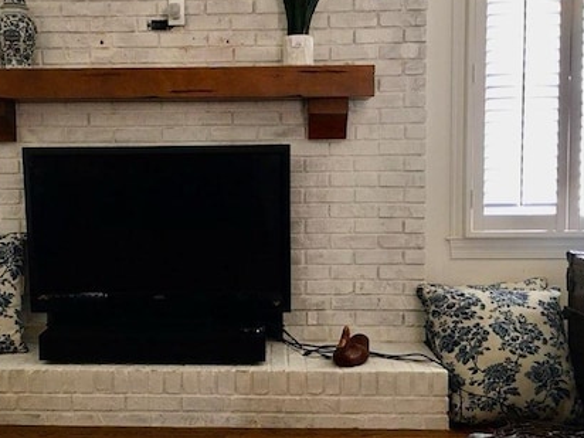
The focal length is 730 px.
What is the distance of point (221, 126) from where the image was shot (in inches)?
131

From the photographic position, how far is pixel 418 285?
3386mm

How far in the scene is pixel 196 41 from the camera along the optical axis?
3.29 metres

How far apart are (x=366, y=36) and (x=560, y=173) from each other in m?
1.08

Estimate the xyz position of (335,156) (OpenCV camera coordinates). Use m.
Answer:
(0.19, -0.28, 3.35)

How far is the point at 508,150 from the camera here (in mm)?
3418

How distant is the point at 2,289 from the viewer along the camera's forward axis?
3113mm

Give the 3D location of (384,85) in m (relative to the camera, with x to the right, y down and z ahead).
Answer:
(0.42, -0.60, 3.35)

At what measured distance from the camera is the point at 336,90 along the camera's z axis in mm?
3125

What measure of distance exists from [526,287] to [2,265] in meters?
2.34

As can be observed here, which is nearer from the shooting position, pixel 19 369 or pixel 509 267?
pixel 19 369

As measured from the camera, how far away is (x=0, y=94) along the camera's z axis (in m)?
3.07

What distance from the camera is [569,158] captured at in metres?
3.44

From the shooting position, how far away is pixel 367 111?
3.35 m

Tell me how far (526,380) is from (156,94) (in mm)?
1935

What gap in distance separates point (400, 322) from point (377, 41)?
1280 mm

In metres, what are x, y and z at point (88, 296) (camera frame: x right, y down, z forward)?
(-0.90, 0.35, 3.17)

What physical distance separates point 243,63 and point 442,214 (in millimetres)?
1161

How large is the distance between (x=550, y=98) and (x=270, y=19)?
131 cm

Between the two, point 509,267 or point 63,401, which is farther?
point 509,267
